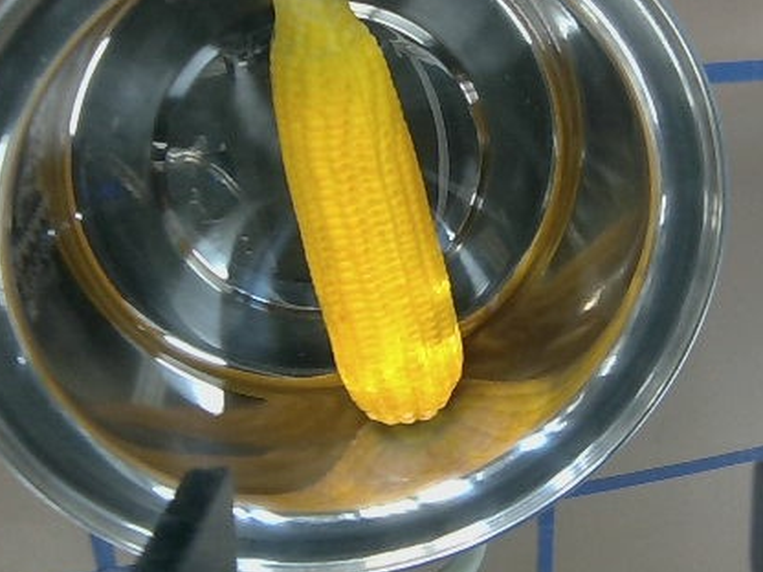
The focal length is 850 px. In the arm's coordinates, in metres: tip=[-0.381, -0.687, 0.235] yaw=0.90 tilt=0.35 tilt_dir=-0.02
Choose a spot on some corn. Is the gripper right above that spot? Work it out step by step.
Corn: pixel (351, 165)
Going straight down, the gripper lands at: (363, 197)
Gap right in the image ~ -0.003 m
Gap up in the image ~ 0.012 m
Image right, in the arm's axes = (cos(yaw), sin(yaw)) = (cos(0.90), sin(0.90)) = (0.622, 0.783)
Image up, in the arm's axes = (-sin(yaw), cos(yaw)) = (-0.783, 0.622)
Move = gap right * image right + gap up * image up = -0.003 * (0.622, 0.783) + 0.012 * (-0.783, 0.622) = (-0.011, 0.005) m
New position = tip + move = (-0.381, -0.687) + (-0.011, 0.005) = (-0.392, -0.682) m
Distance to move = sqrt((-0.011)**2 + 0.005**2) = 0.012 m
Lined up (within 0.02 m)? 0.012 < 0.02, so yes
